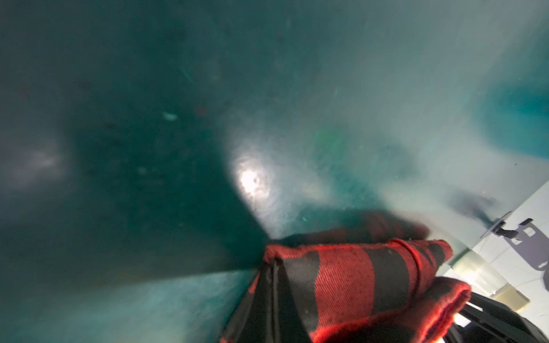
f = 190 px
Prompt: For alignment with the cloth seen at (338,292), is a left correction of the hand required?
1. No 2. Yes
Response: 1

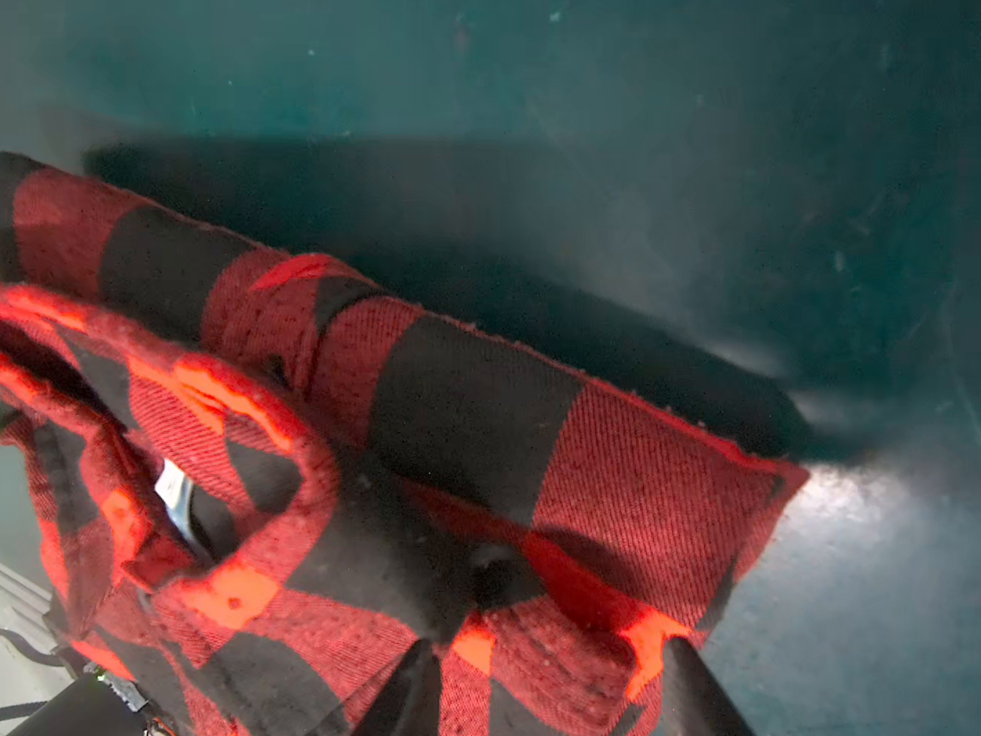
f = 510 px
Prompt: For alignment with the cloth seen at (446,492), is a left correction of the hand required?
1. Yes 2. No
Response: 1

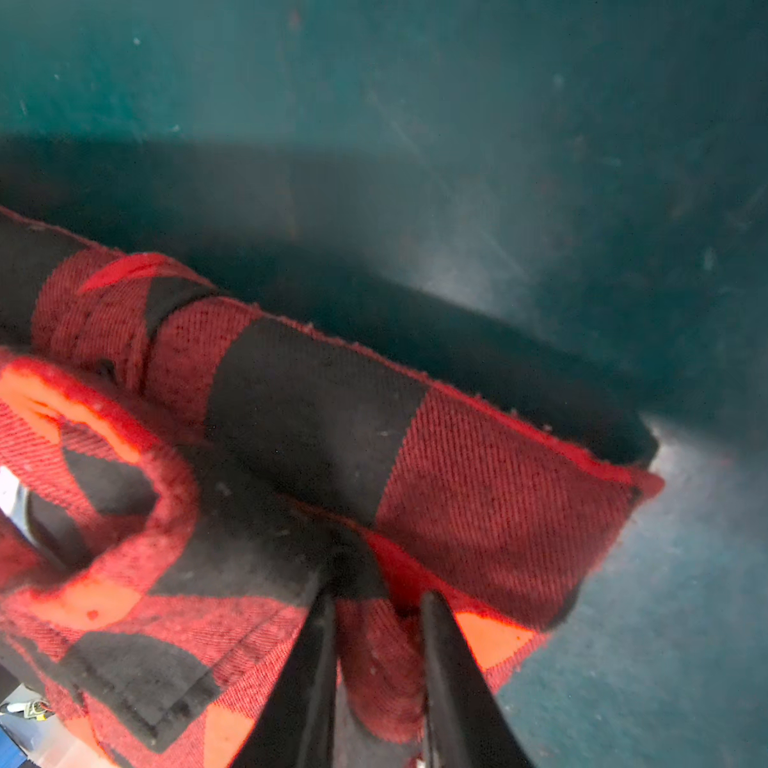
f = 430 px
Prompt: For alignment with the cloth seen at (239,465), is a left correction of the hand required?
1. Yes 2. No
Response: 1

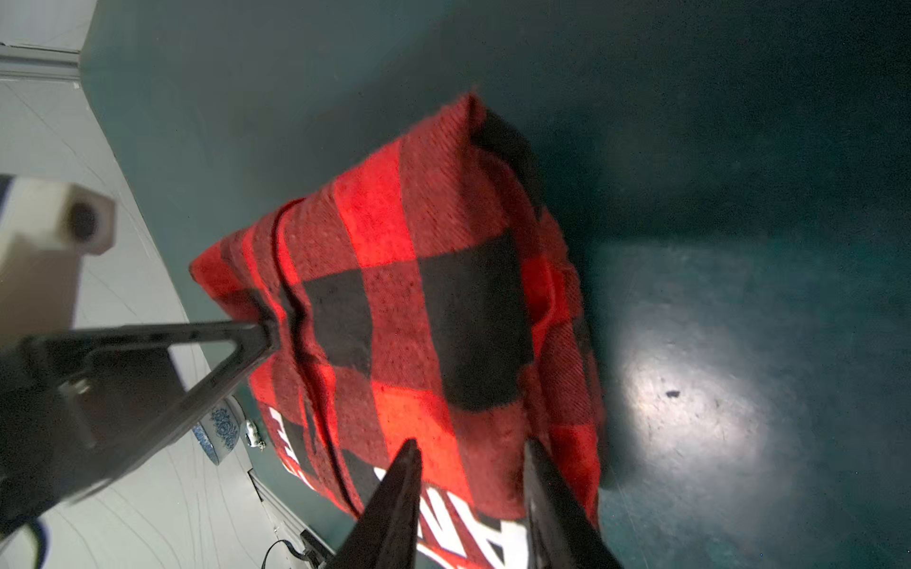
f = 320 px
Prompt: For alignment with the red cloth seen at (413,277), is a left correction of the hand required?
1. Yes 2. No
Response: 1

